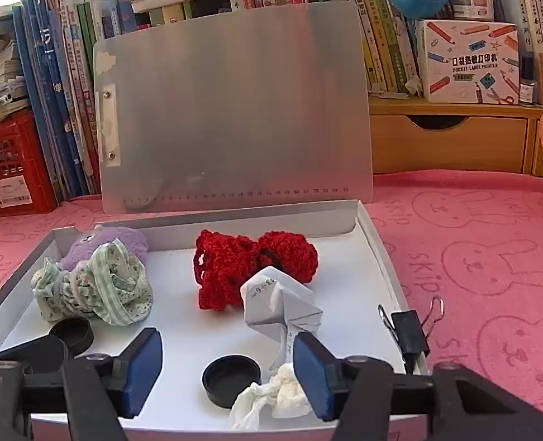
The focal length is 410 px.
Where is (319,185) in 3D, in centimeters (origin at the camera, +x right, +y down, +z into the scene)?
(5.1, -3.8, 44.0)

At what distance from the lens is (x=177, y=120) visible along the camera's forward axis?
454 mm

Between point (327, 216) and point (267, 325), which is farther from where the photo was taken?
point (327, 216)

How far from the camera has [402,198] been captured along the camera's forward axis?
436 mm

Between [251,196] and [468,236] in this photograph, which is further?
[251,196]

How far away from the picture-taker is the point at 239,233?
1.191 ft

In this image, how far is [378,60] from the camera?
480 mm

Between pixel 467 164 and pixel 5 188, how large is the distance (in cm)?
60.5

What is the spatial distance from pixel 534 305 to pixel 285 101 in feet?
1.025

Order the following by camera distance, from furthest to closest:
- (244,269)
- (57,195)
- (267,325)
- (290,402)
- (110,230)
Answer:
(57,195) > (110,230) > (244,269) > (267,325) > (290,402)

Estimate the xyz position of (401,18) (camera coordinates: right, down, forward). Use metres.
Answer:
(0.163, -0.246, 0.450)

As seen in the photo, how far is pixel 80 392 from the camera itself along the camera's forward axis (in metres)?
0.073

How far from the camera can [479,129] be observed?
433mm

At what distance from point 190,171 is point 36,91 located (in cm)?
23.2

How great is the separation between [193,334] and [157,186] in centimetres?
23.9

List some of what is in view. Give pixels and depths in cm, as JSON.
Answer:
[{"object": "black binder clip", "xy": [413, 330], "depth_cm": 21.1}]

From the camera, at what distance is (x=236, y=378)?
225 millimetres

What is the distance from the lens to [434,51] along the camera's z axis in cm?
41.2
